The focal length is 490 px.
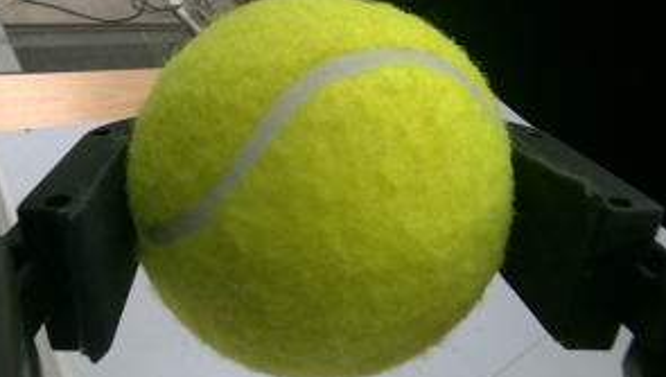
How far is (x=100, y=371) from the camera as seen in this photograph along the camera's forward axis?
0.742 feet

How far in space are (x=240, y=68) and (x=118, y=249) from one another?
0.131 feet

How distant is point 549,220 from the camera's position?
0.092 metres

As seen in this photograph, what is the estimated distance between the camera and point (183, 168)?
2.90 inches

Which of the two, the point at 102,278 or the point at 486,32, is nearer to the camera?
the point at 102,278

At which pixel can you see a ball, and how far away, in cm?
[321, 183], 6.8 cm

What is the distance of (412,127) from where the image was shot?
7.1 cm

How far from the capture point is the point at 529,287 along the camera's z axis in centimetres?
9.8

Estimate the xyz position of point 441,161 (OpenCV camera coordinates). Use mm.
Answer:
(15, -4, 73)

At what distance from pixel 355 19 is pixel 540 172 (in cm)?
4.4

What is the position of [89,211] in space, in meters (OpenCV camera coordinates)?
(-0.038, 0.003, 0.072)

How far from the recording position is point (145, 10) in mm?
2066

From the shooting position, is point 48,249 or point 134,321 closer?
point 48,249

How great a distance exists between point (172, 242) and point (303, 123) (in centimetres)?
3.0

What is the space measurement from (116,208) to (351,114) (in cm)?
4.6

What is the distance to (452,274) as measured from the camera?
7.7 cm

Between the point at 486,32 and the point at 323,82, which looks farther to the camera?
the point at 486,32

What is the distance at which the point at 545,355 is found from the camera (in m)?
0.368
